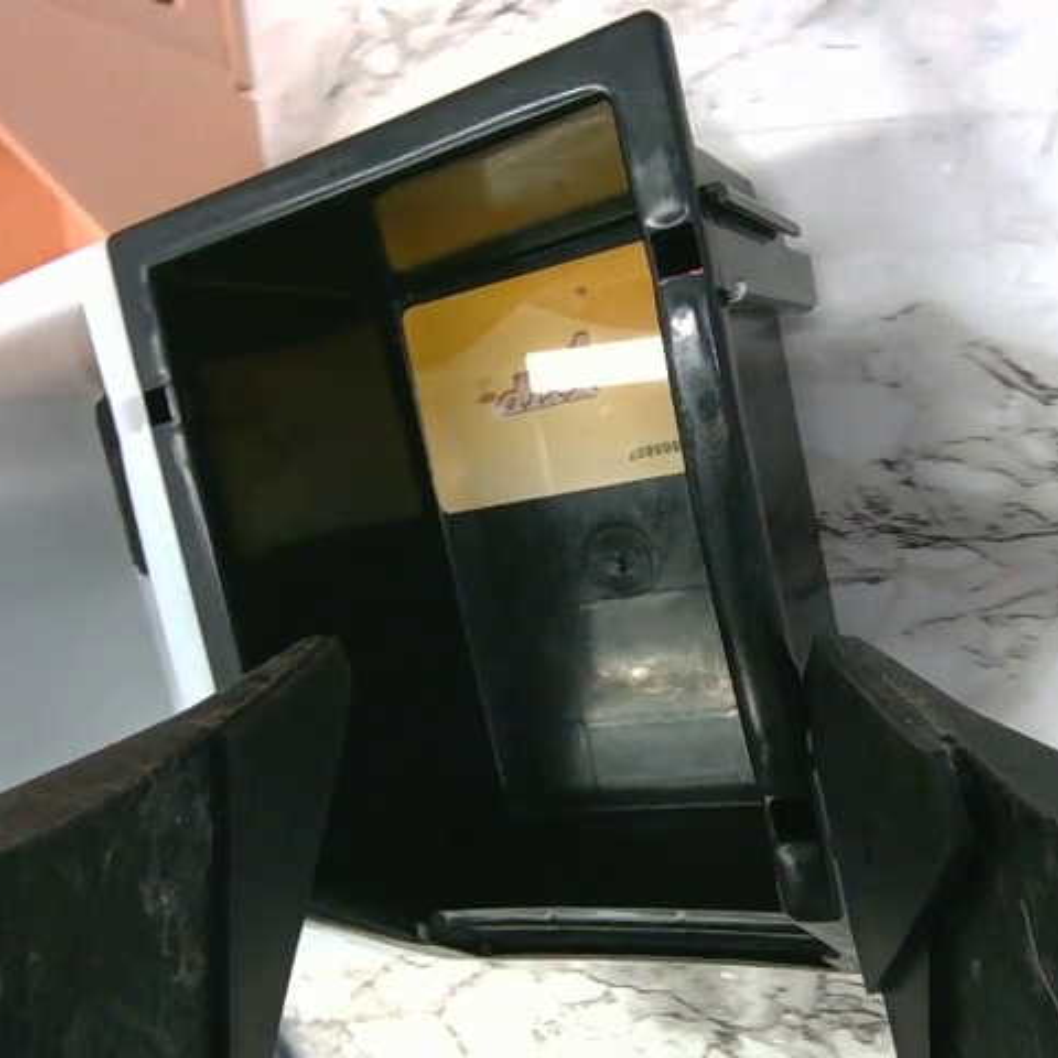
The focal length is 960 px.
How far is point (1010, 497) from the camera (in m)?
0.201
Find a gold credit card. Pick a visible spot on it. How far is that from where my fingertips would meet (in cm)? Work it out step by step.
Where the fingertips would meet: at (578, 653), depth ≈ 14.9 cm
Gold credit card: at (534, 351), depth ≈ 23.1 cm
Ahead = object depth − fingertip depth = 23.1 − 14.9 = 8.2 cm
Right of the fingertips ≈ -1.4 cm
Down from the fingertips ≈ -6.3 cm
Straight-line distance = √(ahead² + right² + down²) = √(8.2² + (-1.4)² + (-6.3)²) = 10.4 cm
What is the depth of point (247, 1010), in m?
0.106
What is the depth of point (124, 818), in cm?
8.1
